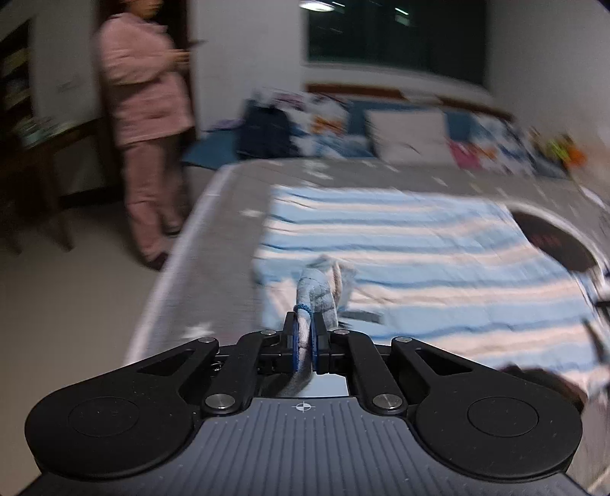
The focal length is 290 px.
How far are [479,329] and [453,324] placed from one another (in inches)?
1.03

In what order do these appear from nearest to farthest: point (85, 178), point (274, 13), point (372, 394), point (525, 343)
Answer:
point (372, 394)
point (525, 343)
point (274, 13)
point (85, 178)

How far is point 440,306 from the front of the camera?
234 millimetres

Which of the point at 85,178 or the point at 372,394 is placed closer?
the point at 372,394

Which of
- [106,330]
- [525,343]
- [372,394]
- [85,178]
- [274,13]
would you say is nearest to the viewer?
[372,394]

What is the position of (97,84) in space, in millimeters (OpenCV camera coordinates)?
(-1644, -1329, 1521)

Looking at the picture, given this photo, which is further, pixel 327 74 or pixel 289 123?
pixel 327 74

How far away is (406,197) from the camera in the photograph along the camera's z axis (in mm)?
434

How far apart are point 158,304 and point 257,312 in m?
0.102

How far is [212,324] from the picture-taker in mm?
238

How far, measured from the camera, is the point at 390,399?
6.1cm

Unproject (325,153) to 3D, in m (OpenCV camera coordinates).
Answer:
(0.130, -0.592, 1.657)

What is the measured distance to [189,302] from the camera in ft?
0.843

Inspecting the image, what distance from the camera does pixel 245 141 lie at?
4.628 ft

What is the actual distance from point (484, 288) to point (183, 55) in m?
1.318

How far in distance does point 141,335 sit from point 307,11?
2855 millimetres

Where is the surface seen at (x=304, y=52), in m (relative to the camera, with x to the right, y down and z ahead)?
(0.003, -1.398, 1.642)

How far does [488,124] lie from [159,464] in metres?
2.429

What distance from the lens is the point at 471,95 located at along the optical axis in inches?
89.37

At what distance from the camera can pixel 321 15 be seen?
1.954 meters

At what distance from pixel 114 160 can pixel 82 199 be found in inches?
22.64

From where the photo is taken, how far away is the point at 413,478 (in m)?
0.036

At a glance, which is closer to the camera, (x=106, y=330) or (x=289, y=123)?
(x=106, y=330)
